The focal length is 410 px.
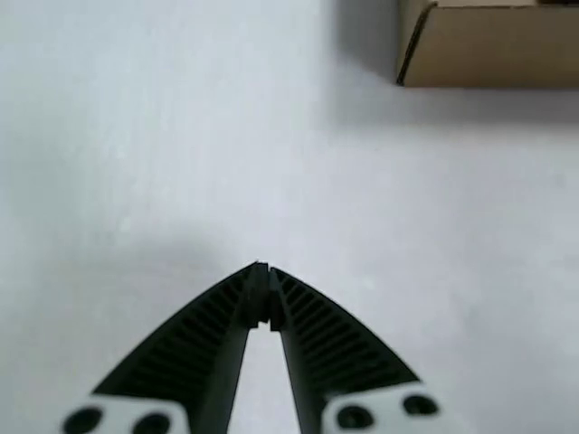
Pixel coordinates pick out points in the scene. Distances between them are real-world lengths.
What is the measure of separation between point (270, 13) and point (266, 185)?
0.095 meters

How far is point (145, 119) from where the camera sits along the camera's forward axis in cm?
20.0

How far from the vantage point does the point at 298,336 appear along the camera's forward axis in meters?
0.100

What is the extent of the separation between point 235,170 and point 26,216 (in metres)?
0.099

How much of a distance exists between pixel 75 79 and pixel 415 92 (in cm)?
17.0

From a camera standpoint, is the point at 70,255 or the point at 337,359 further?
the point at 70,255

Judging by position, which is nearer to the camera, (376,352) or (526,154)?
(376,352)

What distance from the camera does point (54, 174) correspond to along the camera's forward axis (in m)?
0.195

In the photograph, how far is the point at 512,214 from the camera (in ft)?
0.578

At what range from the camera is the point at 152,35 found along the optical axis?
8.40 inches

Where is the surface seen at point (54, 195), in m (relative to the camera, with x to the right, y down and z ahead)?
(-0.110, -0.010, 0.191)

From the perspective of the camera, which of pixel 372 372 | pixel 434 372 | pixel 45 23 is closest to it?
pixel 372 372

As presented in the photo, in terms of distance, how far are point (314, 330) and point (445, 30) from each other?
124 millimetres

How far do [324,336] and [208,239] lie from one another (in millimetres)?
96

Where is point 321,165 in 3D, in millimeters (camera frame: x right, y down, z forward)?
(14, -23, 188)

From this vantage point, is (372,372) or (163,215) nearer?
(372,372)

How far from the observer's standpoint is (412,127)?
19.0 centimetres

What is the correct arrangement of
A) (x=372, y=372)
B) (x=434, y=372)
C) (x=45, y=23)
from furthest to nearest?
(x=45, y=23), (x=434, y=372), (x=372, y=372)

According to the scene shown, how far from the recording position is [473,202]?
0.179 metres

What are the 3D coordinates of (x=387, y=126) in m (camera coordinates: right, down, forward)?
(0.045, -0.042, 0.191)

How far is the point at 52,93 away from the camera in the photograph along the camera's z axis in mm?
207

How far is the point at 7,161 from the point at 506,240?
0.232 metres

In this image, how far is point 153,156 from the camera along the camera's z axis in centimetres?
19.4
